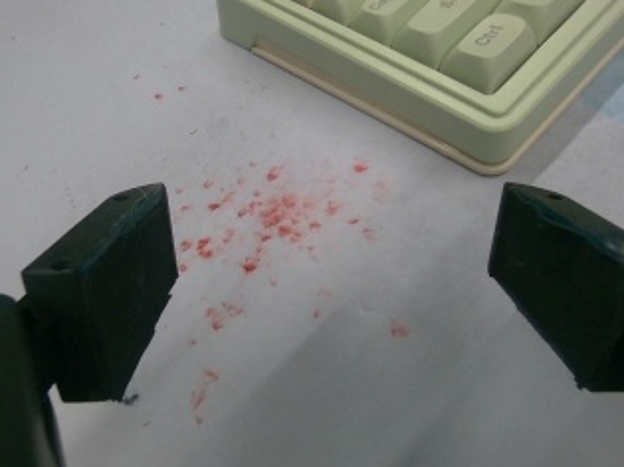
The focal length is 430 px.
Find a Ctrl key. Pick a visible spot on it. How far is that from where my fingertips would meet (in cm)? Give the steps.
Where the fingertips would meet: pixel (330, 219), depth ≈ 10.8 cm
Ctrl key: pixel (496, 46), depth ≈ 11.9 cm
Ahead = object depth − fingertip depth = 11.9 − 10.8 = 1.1 cm
Right of the fingertips ≈ 4.7 cm
Down from the fingertips ≈ -4.9 cm
Straight-line distance = √(ahead² + right² + down²) = √(1.1² + 4.7² + (-4.9)²) = 6.9 cm
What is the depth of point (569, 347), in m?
0.079
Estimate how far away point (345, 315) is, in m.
0.125
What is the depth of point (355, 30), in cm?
14.4
